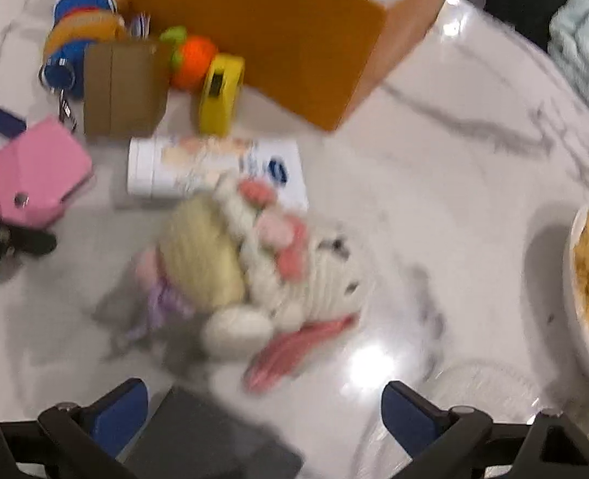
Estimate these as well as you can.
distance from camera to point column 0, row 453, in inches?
Approx. 2.2in
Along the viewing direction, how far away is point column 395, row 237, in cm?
Approx. 28.3cm
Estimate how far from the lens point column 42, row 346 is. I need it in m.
Approx. 0.216m
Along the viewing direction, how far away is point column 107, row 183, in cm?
Approx. 27.7cm
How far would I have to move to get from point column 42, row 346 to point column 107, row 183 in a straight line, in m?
Approx. 0.127m
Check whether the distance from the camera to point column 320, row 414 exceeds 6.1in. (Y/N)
Y
